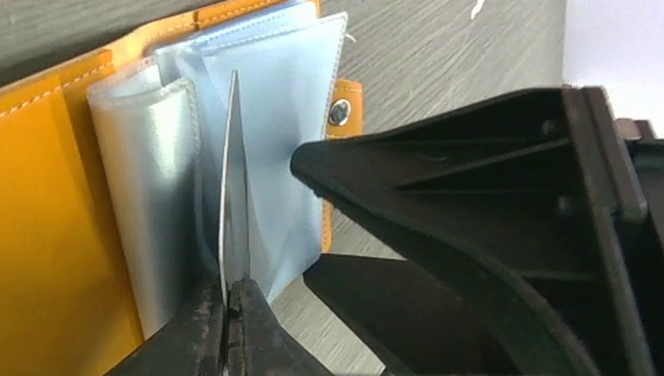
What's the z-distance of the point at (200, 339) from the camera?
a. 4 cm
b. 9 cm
b
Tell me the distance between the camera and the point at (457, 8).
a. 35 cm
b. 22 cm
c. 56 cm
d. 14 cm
a
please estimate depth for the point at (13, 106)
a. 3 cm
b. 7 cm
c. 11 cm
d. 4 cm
c
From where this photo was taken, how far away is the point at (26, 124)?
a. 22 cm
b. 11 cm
b
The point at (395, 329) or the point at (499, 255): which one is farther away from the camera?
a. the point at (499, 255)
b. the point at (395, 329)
b
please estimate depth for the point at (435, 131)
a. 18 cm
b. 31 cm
a
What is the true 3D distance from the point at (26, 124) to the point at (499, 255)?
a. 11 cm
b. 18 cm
a
